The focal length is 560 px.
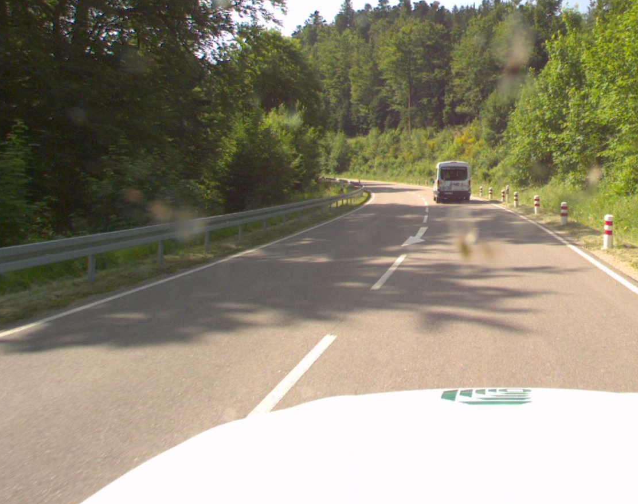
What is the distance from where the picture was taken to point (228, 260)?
1245 cm

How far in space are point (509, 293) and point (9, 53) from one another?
25114mm

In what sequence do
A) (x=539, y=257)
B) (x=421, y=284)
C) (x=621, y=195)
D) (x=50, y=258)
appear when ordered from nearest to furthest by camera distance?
(x=421, y=284)
(x=50, y=258)
(x=539, y=257)
(x=621, y=195)

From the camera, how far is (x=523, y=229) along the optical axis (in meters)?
15.8

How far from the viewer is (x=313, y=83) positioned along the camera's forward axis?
6518cm

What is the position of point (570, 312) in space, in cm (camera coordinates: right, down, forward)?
(282, 72, 593)

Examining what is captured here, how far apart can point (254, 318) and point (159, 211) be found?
10.9 metres

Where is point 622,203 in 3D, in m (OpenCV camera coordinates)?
(9.13, -1.29, 15.23)

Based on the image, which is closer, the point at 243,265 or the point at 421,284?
the point at 421,284

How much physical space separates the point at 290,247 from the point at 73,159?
1351 cm

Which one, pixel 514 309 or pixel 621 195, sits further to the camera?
pixel 621 195

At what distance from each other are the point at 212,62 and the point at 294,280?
2898 cm

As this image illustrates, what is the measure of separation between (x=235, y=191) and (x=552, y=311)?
104 ft

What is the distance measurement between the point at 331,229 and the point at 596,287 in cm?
1219

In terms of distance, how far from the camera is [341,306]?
7.25 meters

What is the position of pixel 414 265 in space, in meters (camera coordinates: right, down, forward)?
(1.73, 0.26, 9.97)

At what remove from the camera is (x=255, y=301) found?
7.83 metres

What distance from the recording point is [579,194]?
2257 cm

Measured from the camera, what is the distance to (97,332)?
22.5 ft

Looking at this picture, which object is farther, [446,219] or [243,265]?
[446,219]

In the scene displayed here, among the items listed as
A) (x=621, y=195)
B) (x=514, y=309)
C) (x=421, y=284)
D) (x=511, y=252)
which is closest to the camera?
(x=514, y=309)

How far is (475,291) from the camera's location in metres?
7.41

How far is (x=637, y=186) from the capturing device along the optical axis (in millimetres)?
16548
